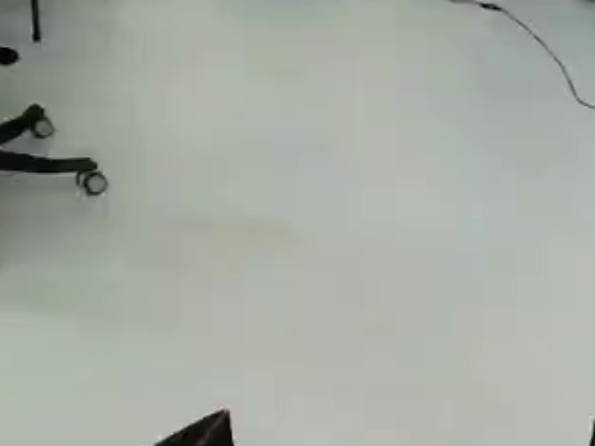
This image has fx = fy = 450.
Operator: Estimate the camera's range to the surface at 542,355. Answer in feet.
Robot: 3.2 ft.
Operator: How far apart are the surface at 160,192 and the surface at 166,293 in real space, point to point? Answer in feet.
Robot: 1.3 ft.
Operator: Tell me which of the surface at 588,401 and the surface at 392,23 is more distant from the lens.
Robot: The surface at 392,23.
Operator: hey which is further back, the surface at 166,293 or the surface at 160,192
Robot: The surface at 160,192.
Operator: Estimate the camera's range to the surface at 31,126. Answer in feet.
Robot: 5.7 ft.
